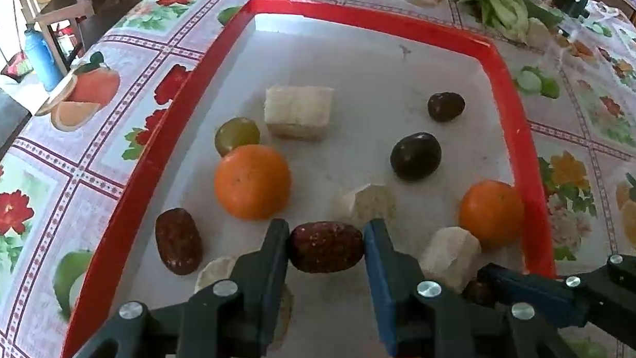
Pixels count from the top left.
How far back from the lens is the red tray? The camera is 11.4 cm from the red tray.
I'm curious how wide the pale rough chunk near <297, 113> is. It measures about 3.5 cm.
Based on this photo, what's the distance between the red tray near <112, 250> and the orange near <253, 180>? Roughly 7.5 cm in a straight line.
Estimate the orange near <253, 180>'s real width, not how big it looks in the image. About 3.5 cm.
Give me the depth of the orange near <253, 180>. Close to 13.4 cm.
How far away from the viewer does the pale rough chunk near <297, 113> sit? About 16.6 cm from the camera.
